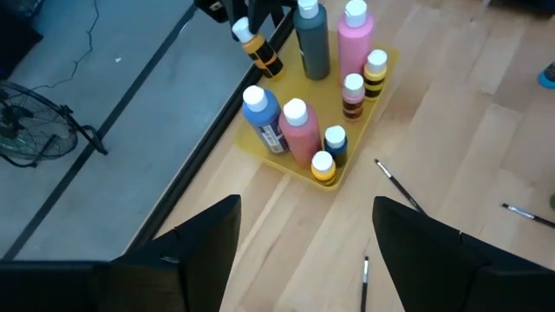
1. How far is the spot at x=148, y=195 from where the picture was taken?
150 centimeters
2. Between the spot at x=99, y=170 and the spot at x=365, y=256, which is further from where the shot was taken?
the spot at x=99, y=170
3. In terms of depth, which comes first from the camera: the spot at x=196, y=84 or the spot at x=139, y=16?
the spot at x=196, y=84
